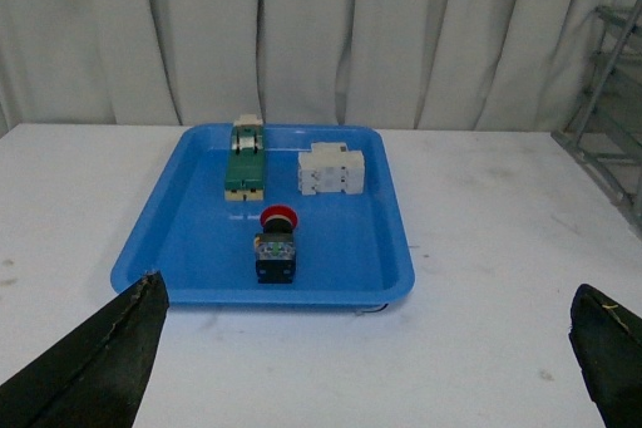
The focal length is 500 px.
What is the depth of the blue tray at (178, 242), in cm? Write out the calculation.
Real span ≈ 26.5 cm
Edges: (143, 210), (399, 218)
Span in the image = √((399 − 143)² + (218 − 210)²) = 256 px
Depth = focal length × real span ÷ span in the image = 500 × 26.5 ÷ 256 = 51.8 cm
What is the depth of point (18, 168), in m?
0.66
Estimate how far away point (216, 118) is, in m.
0.73
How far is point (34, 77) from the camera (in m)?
0.70
